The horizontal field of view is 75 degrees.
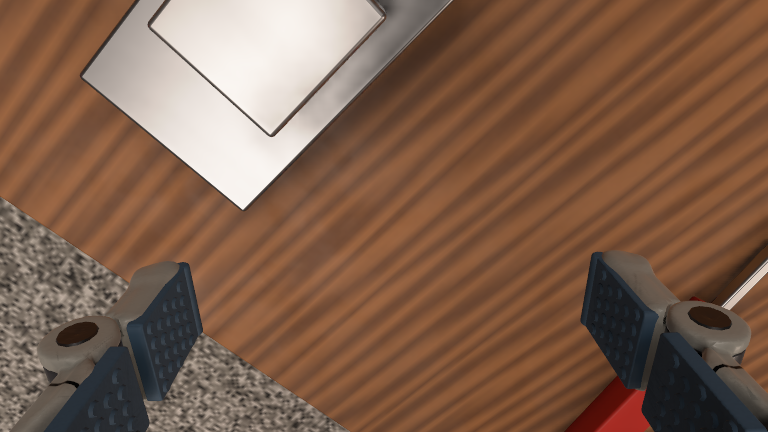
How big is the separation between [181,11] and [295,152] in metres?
0.070

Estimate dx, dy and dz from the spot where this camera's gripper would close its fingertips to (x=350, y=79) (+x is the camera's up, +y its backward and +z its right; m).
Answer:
(0.075, -0.062, -0.015)

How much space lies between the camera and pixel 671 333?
0.102 metres

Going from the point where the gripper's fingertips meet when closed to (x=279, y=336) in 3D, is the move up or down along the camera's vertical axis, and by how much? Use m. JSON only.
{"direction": "down", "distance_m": 0.054}

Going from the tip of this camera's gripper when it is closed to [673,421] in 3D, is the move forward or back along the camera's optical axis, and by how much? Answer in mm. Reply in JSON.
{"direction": "back", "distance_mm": 41}

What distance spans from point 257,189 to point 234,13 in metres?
0.078

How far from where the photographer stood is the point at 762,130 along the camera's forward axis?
10.16 inches

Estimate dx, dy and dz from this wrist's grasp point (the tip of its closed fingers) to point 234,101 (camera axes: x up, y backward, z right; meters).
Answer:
(0.061, -0.038, -0.055)

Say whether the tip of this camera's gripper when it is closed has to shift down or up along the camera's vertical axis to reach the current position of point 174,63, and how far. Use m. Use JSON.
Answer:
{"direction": "up", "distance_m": 0.081}

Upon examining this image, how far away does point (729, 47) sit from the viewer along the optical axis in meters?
0.241

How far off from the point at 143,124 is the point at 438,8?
0.421 feet

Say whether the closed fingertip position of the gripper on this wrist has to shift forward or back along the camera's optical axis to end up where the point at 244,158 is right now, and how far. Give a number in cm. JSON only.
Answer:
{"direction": "forward", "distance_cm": 7.6}

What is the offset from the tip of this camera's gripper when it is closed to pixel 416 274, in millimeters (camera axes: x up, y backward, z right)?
(-14, -153, 17)

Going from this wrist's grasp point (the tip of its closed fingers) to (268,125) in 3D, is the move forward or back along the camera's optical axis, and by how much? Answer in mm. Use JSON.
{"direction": "forward", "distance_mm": 42}

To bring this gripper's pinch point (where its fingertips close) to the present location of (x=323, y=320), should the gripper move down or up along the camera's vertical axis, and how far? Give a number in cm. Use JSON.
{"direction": "down", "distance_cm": 4.3}

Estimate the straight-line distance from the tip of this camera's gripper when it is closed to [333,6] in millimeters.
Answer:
94

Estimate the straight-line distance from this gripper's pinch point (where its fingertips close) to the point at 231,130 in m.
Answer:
0.111

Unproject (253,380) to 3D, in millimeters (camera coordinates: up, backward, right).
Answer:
(-466, -1420, -370)

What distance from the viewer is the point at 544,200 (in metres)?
0.273

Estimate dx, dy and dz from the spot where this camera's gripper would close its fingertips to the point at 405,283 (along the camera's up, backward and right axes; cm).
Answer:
(-1.9, -15.6, 1.1)
